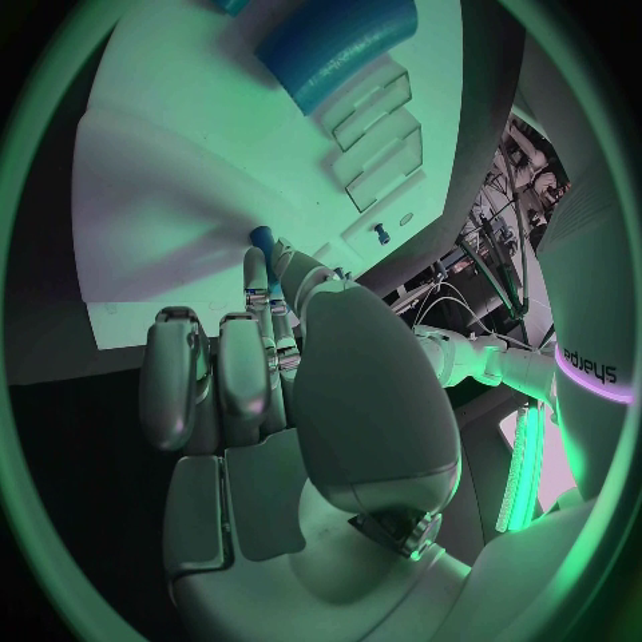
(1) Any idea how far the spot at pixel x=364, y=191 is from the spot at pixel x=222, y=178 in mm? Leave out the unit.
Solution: 103
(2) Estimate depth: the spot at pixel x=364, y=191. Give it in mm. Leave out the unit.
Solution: 126
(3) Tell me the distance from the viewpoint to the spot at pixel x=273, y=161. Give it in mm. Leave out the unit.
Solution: 94
